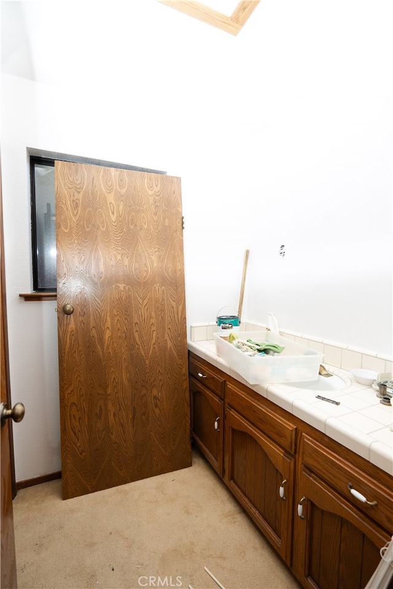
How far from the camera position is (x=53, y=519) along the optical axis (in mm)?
1567

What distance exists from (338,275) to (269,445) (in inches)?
37.8

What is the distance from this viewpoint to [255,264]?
7.57 feet

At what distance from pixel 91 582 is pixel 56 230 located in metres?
1.74

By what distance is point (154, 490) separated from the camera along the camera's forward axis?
5.82 ft

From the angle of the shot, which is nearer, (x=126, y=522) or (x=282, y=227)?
(x=126, y=522)

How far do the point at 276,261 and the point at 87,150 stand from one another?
4.91ft

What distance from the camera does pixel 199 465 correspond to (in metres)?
2.02

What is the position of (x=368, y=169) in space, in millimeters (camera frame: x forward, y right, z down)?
(1408, 850, -622)

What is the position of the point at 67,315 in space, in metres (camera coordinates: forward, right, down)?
(1.69, -0.77, 0.12)

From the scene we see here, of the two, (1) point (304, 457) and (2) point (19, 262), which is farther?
(2) point (19, 262)

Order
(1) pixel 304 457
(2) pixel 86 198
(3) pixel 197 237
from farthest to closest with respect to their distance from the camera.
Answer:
(3) pixel 197 237 → (2) pixel 86 198 → (1) pixel 304 457

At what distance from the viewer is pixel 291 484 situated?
117 cm

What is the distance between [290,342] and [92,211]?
143 centimetres

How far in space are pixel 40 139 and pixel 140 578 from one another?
7.82ft

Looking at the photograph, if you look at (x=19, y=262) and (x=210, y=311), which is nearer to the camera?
(x=19, y=262)

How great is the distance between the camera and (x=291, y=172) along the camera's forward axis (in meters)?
1.88

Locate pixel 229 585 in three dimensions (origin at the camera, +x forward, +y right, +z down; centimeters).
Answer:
(124, 14, 126)

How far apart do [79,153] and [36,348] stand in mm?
1291

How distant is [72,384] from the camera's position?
5.64ft

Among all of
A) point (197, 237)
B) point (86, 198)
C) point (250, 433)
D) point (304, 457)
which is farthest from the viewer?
point (197, 237)

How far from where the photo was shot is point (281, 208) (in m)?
1.99

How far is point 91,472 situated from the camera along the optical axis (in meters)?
1.75
